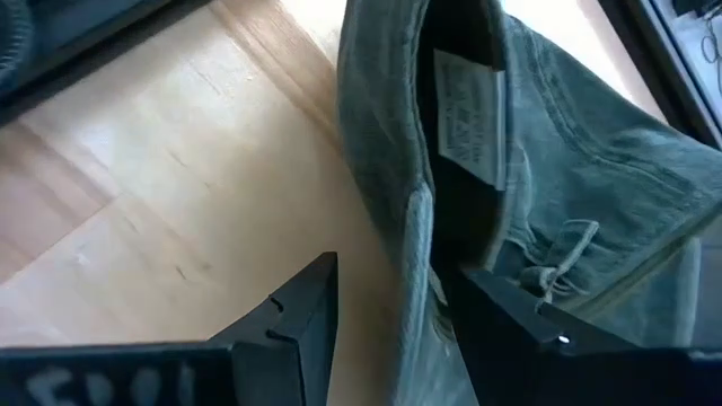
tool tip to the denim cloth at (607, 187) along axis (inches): 2.6
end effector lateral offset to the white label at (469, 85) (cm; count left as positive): -1.6
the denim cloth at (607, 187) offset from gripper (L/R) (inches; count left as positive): -4.1
